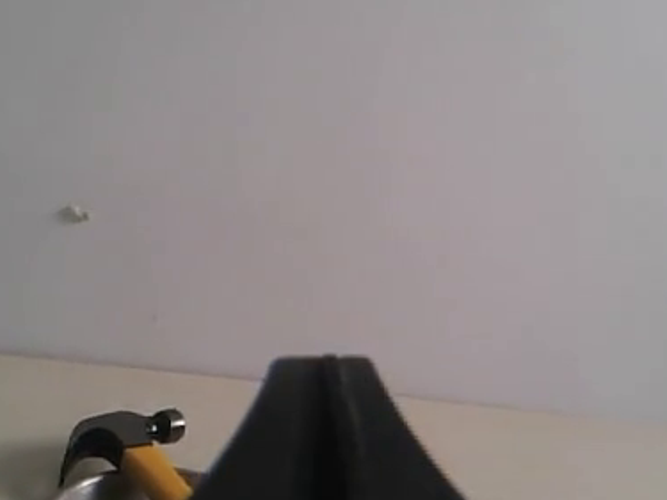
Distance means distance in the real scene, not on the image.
The estimated distance from point (148, 132) to point (89, 11) is 10.3 cm.
The distance between the camera and point (136, 59) comes out to 64.2 cm.
Seen from the camera, point (89, 11) lies at a depth of 61.5 cm.
Between point (148, 132) and point (522, 216), the one that comes first in depth is point (148, 132).
Measured from the camera, point (132, 493) is 56.0 cm away.
Looking at point (458, 185) and point (36, 239), the camera sits closer to point (36, 239).
Measured point to point, point (132, 493) and point (36, 239) are 22.6 cm apart.
